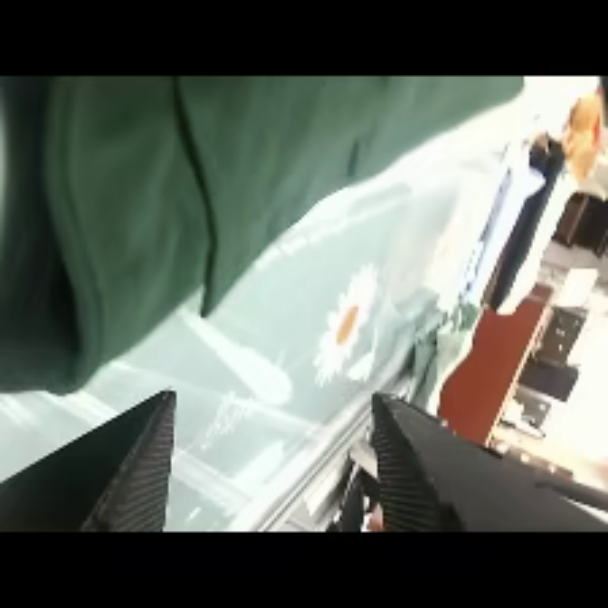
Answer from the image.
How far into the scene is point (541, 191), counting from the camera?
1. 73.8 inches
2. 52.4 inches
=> 2
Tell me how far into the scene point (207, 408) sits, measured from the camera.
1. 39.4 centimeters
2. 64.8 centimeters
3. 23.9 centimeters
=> 1
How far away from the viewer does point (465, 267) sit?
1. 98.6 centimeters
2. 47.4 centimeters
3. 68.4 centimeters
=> 1
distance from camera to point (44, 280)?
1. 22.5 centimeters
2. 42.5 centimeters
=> 1
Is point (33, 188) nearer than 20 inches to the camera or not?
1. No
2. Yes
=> 2
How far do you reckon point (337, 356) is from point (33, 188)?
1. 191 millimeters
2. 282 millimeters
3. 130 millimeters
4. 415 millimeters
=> 4
